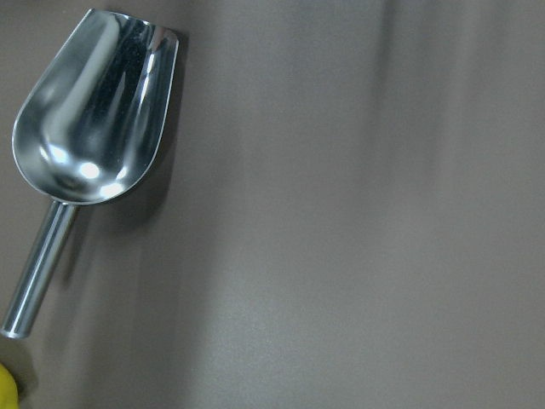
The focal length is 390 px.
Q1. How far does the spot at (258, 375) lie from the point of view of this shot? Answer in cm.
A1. 32 cm

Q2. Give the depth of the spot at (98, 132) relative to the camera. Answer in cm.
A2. 28 cm

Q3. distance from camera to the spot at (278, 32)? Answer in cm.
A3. 31 cm

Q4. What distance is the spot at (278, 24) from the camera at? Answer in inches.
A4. 12 in

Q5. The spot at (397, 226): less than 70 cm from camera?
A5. yes

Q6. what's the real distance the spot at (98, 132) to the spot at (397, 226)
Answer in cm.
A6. 23 cm

